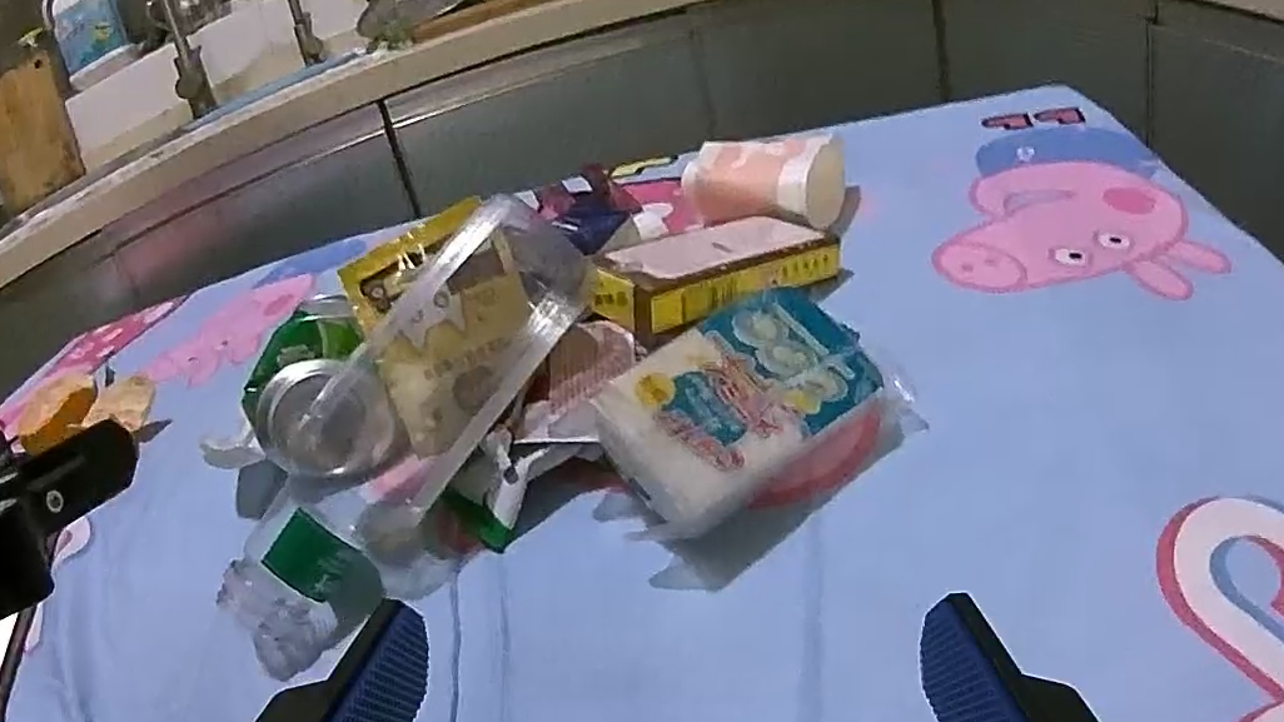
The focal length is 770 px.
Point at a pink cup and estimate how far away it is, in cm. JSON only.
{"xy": [767, 180], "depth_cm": 41.3}
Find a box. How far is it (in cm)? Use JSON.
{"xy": [717, 268], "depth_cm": 34.2}
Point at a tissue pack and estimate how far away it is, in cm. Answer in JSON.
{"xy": [742, 399], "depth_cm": 27.3}
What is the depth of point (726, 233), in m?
0.386
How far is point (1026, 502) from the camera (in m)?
0.255
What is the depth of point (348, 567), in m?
0.282
